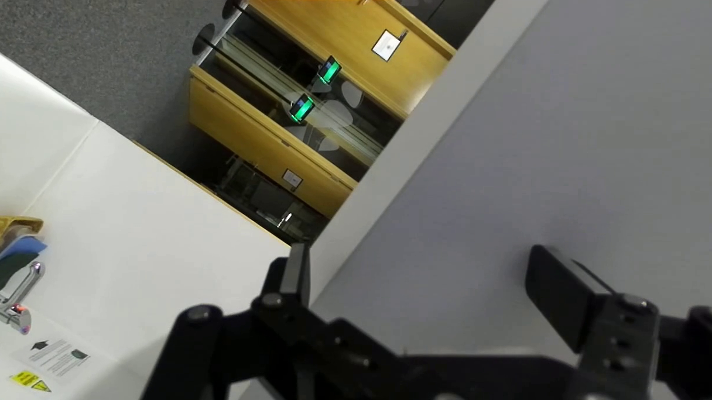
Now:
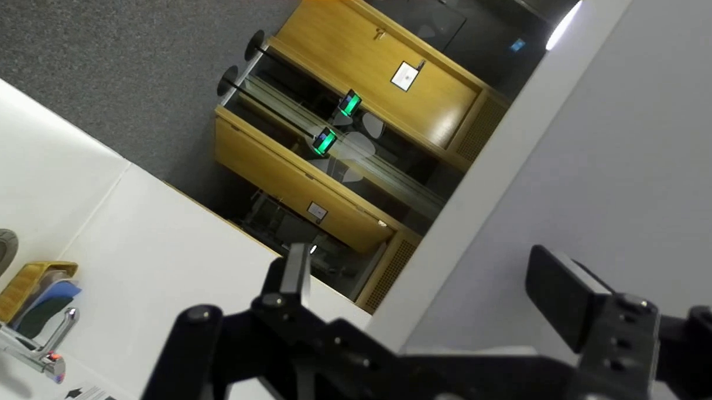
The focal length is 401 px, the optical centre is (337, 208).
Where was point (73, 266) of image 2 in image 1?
[38, 223]
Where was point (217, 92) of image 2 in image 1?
[192, 51]
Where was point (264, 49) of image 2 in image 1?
[243, 8]
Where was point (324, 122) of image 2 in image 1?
[302, 88]
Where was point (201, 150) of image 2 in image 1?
[174, 110]
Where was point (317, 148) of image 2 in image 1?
[293, 115]
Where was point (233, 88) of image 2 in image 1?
[210, 47]
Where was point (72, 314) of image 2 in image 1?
[37, 269]
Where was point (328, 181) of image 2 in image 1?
[304, 149]
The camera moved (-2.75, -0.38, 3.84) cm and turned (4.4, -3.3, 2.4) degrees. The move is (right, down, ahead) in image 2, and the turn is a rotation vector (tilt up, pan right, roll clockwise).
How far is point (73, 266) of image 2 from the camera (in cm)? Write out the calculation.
In image 1: (38, 223)
Lens distortion: small
Without the rotation = (38, 223) rotated by (-4.4, 3.3, -2.4) degrees = (72, 264)
Shift in y = 264 - 266 = -2 px, too small to triangulate
Depth ~ 120.1 cm
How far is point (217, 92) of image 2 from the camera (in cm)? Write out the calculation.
In image 1: (192, 51)
Lens distortion: small
Without the rotation = (192, 51) rotated by (-4.4, 3.3, -2.4) degrees = (215, 94)
Shift in x = 215 - 217 = -2 px, too small to triangulate
Depth ~ 427.3 cm
